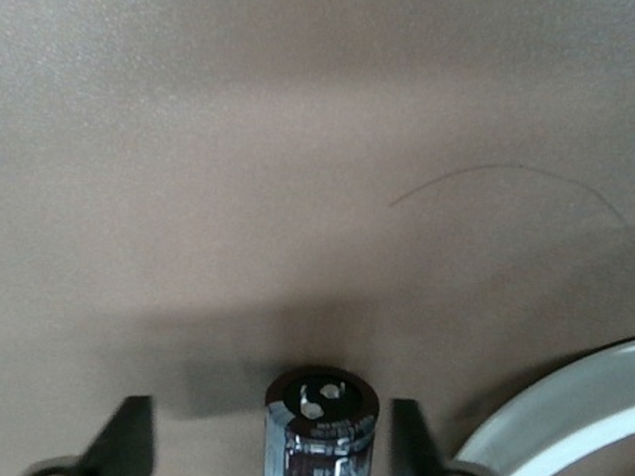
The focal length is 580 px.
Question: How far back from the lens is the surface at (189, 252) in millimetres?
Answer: 155

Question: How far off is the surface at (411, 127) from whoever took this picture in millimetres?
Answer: 143

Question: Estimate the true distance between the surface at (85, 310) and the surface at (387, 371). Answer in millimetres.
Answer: 88

